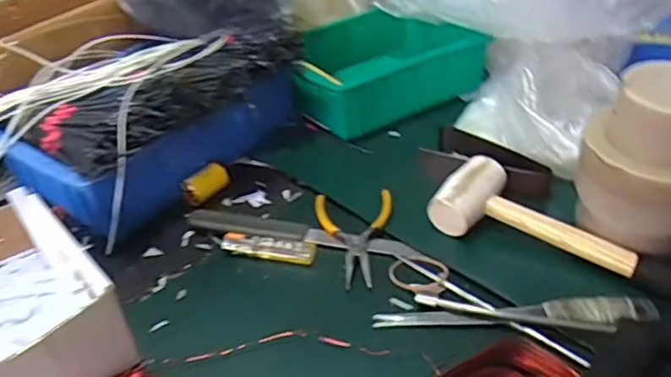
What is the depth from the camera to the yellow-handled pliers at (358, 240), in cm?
54.3
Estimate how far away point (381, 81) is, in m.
0.709
